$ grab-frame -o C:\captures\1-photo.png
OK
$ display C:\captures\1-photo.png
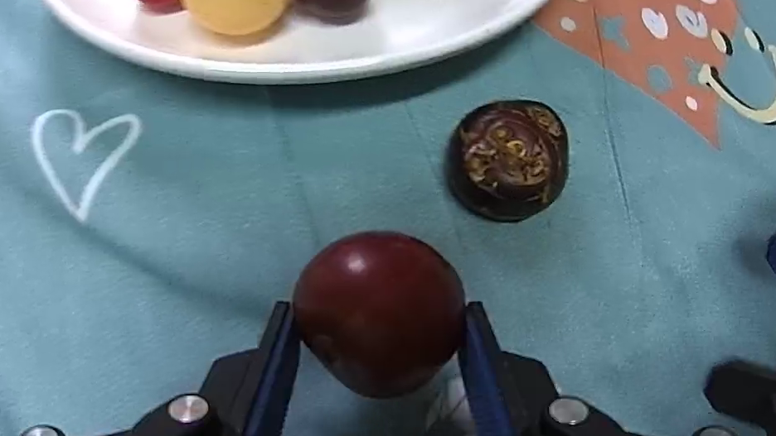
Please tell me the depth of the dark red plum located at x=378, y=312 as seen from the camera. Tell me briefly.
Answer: Somewhere near 0.102 meters.
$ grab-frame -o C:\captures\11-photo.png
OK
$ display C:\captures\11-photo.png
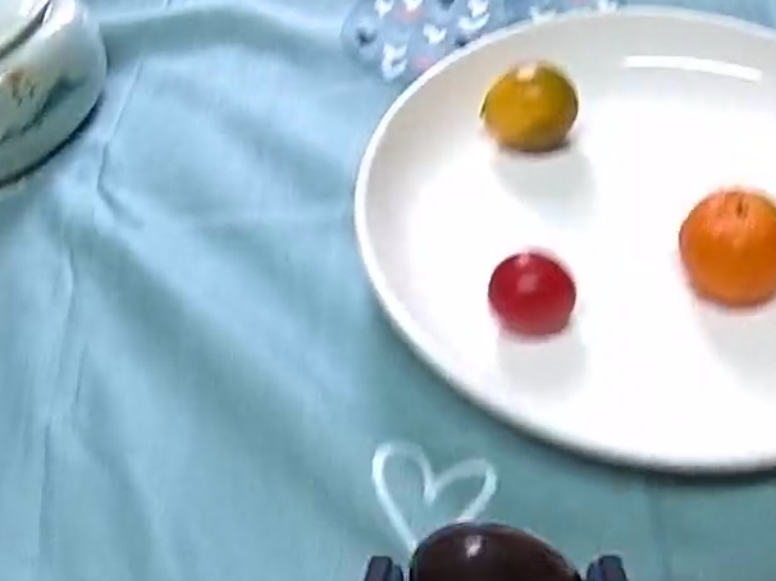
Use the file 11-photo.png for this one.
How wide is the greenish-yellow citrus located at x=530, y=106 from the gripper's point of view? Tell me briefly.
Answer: Somewhere near 0.043 meters.
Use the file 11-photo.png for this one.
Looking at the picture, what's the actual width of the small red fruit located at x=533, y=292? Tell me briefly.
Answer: Close to 0.031 meters.
